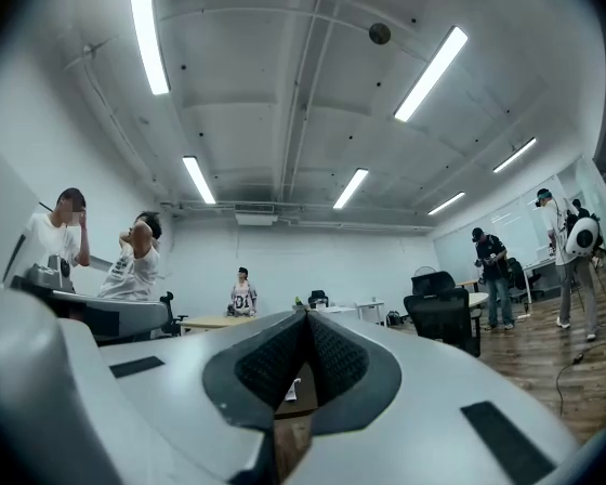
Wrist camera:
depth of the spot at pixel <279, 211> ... 159 inches.
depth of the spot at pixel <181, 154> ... 92 inches.
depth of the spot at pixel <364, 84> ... 67 inches.
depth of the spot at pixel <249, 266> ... 159 inches.
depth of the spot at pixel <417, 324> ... 46 inches.
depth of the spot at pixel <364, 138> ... 105 inches.
